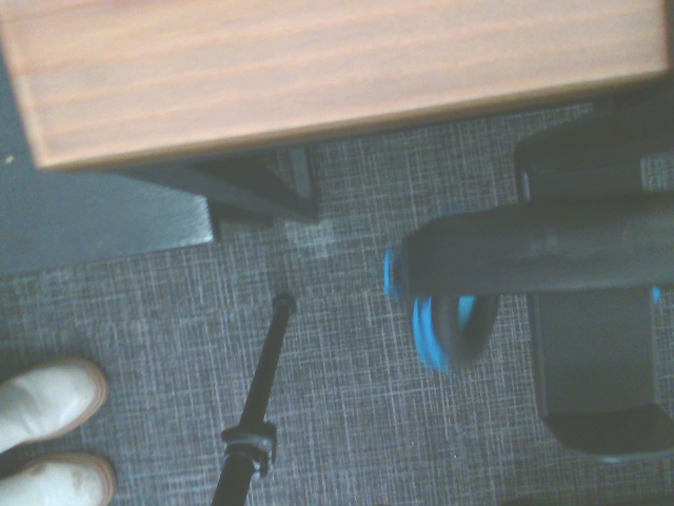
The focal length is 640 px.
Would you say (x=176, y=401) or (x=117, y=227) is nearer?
(x=117, y=227)

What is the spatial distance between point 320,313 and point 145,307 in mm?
249

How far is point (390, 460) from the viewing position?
907mm

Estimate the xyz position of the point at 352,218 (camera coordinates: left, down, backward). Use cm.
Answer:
(-2.3, -5.1, -89.1)

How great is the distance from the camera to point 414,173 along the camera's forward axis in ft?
2.912

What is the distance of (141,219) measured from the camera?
1.377ft

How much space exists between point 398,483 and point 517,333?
0.886ft

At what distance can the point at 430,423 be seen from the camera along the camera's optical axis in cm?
90.1

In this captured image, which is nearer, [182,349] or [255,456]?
[255,456]

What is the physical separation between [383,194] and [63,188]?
531mm

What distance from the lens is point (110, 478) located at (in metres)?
0.923

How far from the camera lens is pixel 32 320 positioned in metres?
0.923

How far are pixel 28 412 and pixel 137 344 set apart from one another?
16.1 centimetres

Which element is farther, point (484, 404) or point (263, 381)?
point (484, 404)

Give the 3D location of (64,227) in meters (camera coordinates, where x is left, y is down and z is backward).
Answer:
(0.178, -0.018, -0.421)

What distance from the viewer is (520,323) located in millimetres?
895

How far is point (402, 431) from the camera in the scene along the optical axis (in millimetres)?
903

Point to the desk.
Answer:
[316, 75]

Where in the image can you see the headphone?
(448,315)
